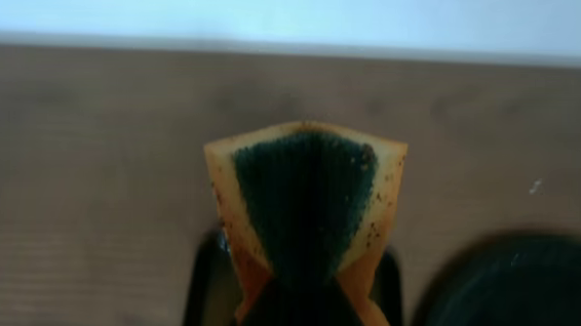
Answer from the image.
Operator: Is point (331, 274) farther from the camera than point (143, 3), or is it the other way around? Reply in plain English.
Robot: Point (143, 3), I'd say.
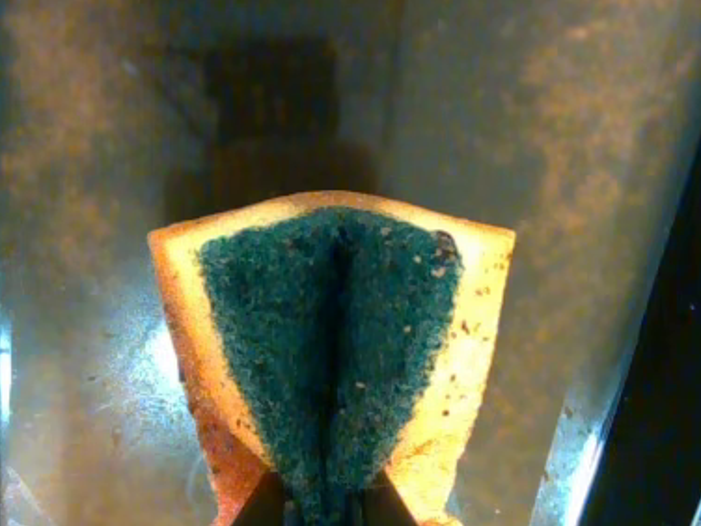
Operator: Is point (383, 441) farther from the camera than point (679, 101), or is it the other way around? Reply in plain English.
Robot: Point (679, 101), I'd say.
